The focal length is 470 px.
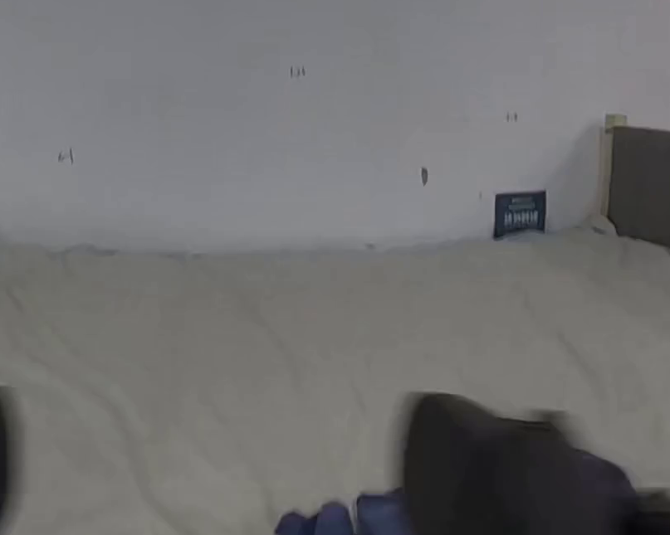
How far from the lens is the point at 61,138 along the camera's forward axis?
3.562ft

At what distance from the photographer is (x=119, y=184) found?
45.29 inches

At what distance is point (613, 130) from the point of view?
1224 millimetres

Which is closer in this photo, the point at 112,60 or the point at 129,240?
the point at 112,60

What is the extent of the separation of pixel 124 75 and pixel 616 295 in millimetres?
1254

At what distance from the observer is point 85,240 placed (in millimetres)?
1185

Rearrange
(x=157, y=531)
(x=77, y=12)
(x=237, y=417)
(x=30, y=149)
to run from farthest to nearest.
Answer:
1. (x=30, y=149)
2. (x=77, y=12)
3. (x=237, y=417)
4. (x=157, y=531)

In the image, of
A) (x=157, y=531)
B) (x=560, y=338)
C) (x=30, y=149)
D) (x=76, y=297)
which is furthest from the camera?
(x=30, y=149)

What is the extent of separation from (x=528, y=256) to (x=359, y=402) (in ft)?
2.31

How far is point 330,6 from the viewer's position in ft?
3.58

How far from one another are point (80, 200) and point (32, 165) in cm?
17.5

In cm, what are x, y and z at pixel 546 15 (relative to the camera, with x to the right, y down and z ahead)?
(66.2, -68.2, 118.5)

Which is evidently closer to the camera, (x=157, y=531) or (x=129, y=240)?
(x=157, y=531)

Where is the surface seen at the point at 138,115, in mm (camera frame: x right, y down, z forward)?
(-504, -390, 1101)

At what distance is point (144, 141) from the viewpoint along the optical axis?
1.13 m

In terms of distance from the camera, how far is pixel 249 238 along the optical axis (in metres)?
1.25

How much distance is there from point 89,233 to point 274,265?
1.808 feet

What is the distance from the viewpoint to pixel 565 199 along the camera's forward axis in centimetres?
136.7

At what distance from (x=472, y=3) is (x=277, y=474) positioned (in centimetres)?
122.3

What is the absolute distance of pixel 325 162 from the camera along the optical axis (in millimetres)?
1218

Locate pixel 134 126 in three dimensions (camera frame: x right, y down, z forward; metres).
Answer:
(-0.517, -0.363, 1.109)

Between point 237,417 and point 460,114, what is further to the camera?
point 460,114

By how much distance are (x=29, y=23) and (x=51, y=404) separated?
3.493 ft
